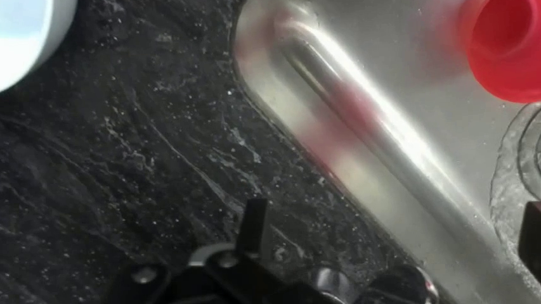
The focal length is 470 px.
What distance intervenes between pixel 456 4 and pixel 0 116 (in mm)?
314

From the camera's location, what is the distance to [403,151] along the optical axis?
36.9 centimetres

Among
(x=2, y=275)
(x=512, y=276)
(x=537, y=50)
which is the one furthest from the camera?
(x=512, y=276)

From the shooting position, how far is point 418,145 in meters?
0.371

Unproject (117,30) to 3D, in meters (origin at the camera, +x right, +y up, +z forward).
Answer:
(-0.079, 0.063, 0.253)

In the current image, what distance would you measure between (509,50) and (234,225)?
0.246m

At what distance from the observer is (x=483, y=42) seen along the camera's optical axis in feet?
1.130

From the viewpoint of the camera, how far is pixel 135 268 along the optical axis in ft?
0.361

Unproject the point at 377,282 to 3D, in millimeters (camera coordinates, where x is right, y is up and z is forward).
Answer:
(65, -79, 277)

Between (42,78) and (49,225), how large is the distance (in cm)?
8.2

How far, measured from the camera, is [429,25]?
13.63 inches

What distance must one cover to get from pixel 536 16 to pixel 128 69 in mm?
283

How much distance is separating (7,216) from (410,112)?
279 millimetres

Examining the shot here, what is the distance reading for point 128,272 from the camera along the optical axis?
109mm

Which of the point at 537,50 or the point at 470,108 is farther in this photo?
the point at 470,108

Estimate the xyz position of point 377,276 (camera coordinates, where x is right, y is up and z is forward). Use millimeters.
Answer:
(65, -76, 276)

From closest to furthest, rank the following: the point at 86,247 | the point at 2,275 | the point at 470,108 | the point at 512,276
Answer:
the point at 2,275 < the point at 86,247 < the point at 470,108 < the point at 512,276

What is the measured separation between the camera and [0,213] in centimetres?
25.1

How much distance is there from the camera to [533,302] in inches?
15.45

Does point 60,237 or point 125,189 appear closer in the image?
point 60,237

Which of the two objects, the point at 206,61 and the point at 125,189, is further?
the point at 125,189

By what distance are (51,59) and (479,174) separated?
1.064 ft

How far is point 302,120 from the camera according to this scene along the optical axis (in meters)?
0.307
